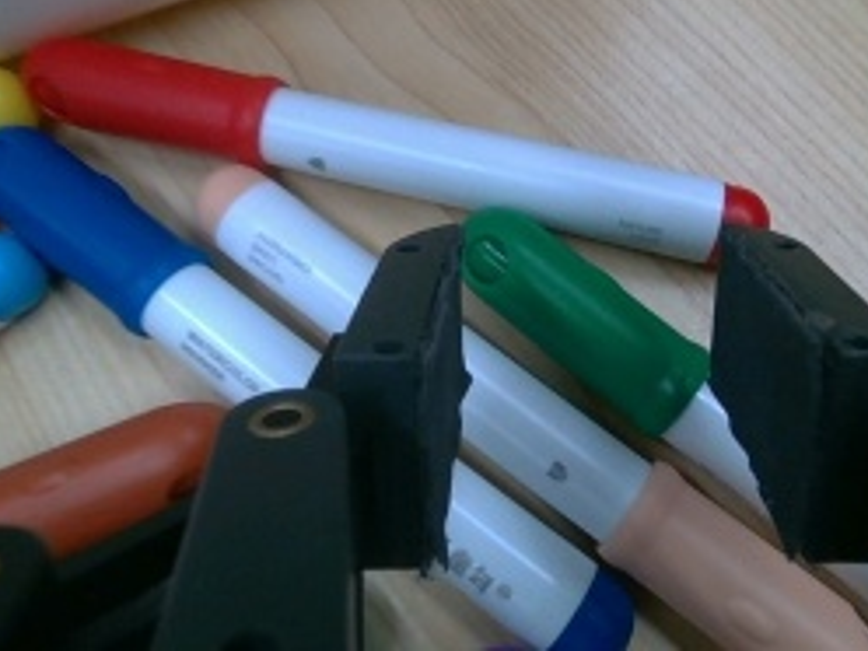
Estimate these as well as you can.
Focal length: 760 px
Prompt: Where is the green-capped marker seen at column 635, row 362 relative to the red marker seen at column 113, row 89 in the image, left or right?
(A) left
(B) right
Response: (B)

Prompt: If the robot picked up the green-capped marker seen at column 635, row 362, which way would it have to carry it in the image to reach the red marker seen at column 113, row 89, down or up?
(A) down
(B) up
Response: (B)

